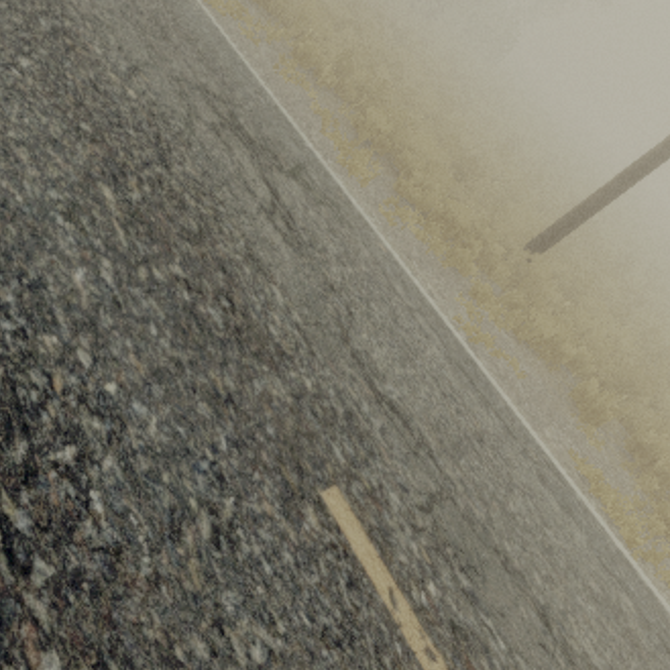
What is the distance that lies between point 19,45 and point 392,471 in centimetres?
400

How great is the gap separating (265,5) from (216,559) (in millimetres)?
11214

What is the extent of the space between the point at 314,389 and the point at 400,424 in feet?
2.79

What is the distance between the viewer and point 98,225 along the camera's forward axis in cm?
375

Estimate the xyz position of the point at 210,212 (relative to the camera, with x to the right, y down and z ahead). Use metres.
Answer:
(-0.95, -0.94, 4.83)

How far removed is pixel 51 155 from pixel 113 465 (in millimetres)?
2097

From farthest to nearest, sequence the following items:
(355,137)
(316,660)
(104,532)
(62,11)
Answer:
(355,137) > (62,11) > (316,660) > (104,532)

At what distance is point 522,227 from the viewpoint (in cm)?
1256

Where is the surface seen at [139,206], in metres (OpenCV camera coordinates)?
(-1.32, -0.87, 4.17)

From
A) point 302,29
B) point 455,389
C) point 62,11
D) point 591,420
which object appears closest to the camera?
point 62,11

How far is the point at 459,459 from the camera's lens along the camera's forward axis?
5.36m

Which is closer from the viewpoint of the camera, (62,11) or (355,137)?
(62,11)

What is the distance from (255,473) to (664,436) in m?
7.53

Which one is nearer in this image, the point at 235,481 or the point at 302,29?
the point at 235,481

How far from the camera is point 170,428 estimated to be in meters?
3.27

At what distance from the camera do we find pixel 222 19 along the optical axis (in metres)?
9.24

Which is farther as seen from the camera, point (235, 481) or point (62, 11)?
point (62, 11)

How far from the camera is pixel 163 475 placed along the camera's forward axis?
3083mm

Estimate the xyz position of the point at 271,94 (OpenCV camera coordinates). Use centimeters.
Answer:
(-81, -311, 805)

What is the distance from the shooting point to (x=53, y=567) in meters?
2.47

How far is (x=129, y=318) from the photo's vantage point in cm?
349

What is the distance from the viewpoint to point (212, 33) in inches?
309

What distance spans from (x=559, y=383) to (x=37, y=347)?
7.52 meters
